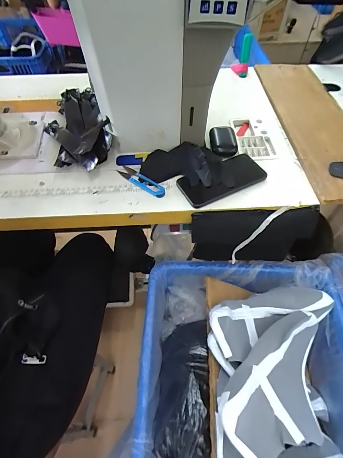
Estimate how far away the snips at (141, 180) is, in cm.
49.5
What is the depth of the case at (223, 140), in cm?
54.9
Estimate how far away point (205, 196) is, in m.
0.483
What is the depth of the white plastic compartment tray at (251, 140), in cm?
57.8
